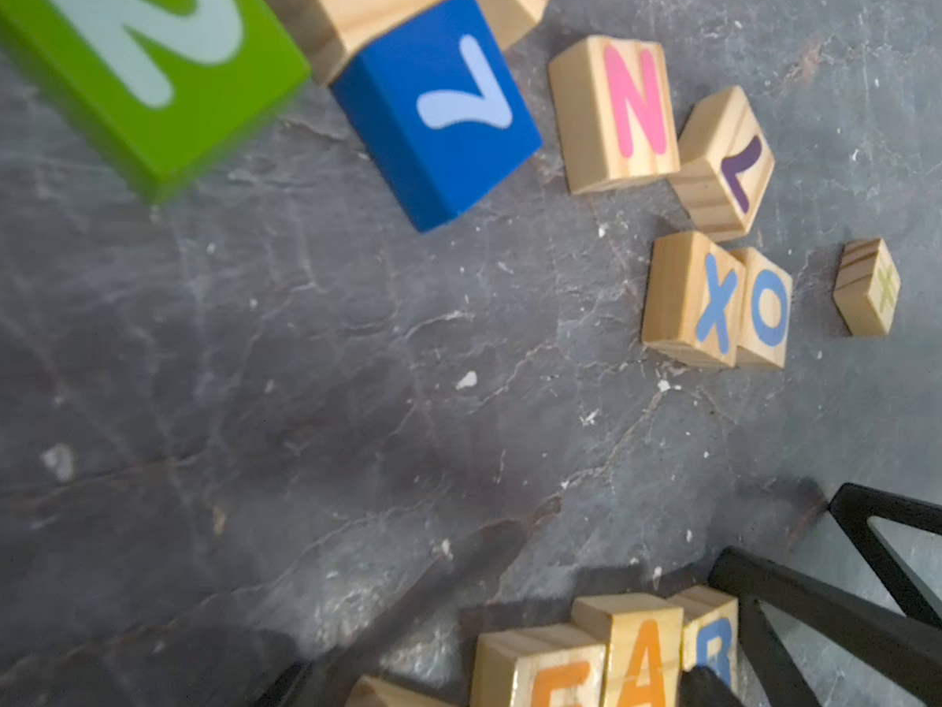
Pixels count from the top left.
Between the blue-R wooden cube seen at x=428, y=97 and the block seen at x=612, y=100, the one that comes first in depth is the blue-R wooden cube.
